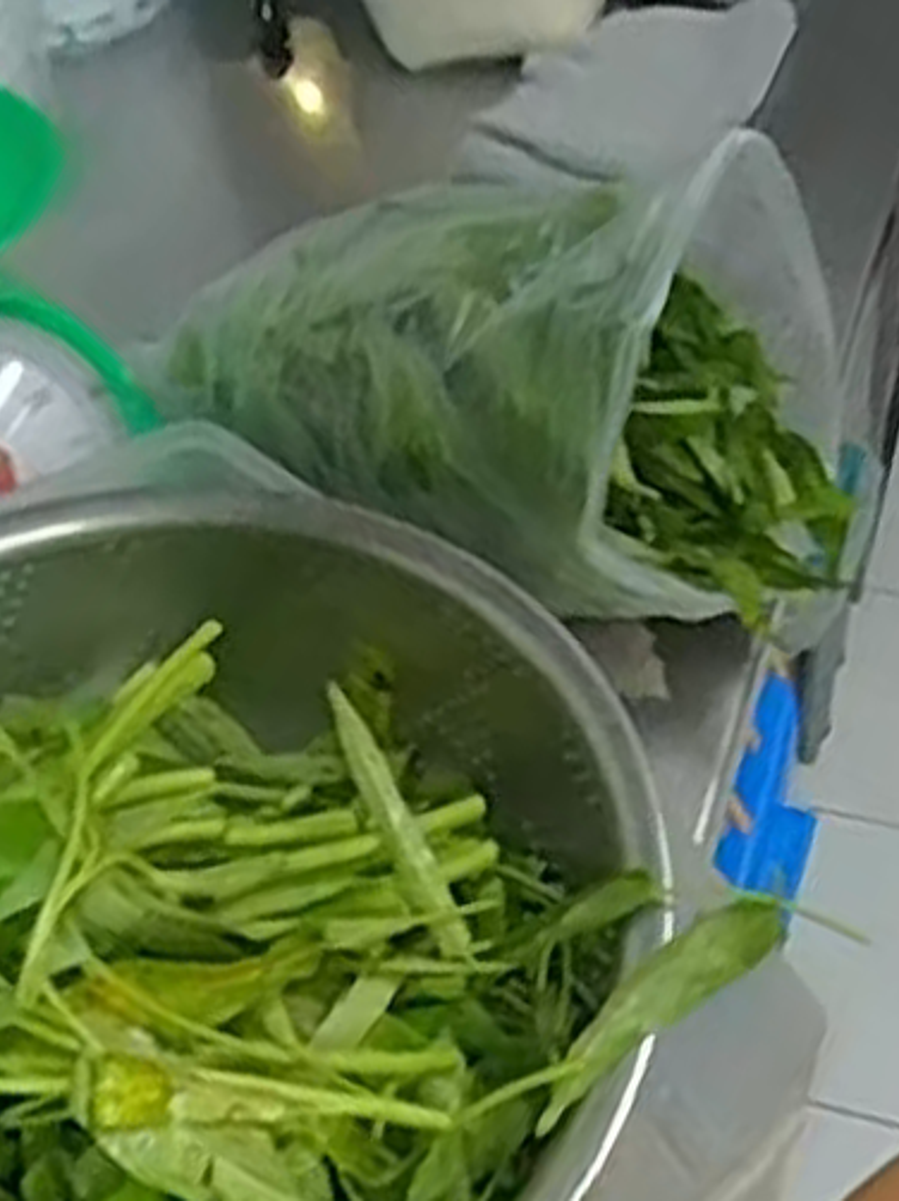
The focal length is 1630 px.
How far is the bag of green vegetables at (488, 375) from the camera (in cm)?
56.1
